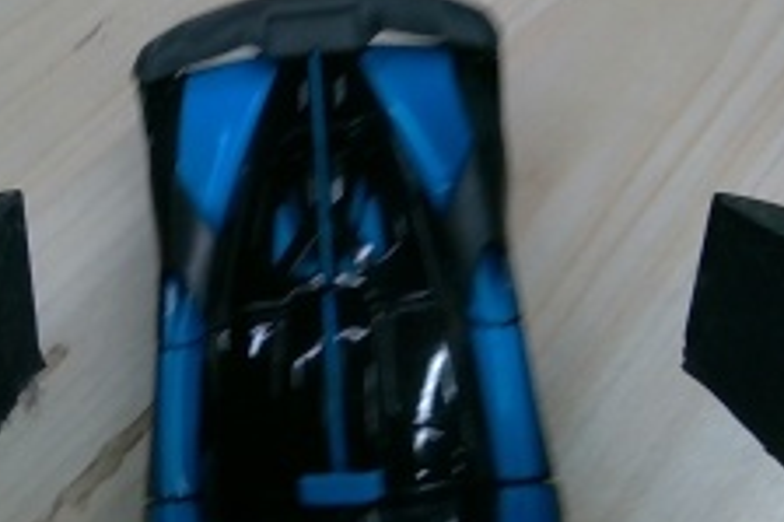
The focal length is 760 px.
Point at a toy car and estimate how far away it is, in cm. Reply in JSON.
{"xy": [351, 471], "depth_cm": 11.1}
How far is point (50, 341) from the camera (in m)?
0.159
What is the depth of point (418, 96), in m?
0.129
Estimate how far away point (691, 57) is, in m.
0.167
